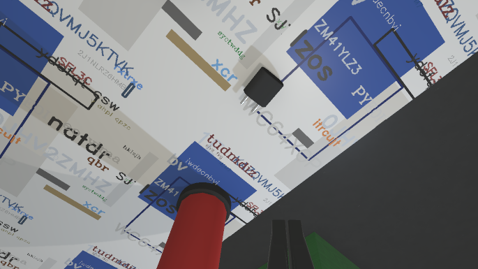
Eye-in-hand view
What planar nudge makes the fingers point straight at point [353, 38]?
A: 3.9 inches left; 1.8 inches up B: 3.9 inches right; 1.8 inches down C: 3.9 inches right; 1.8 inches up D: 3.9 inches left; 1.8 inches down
C
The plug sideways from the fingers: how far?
0.6 inches left.
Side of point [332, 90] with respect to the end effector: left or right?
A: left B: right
B
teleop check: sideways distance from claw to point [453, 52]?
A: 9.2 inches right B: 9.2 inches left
A
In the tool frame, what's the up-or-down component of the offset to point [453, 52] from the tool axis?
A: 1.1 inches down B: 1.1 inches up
B
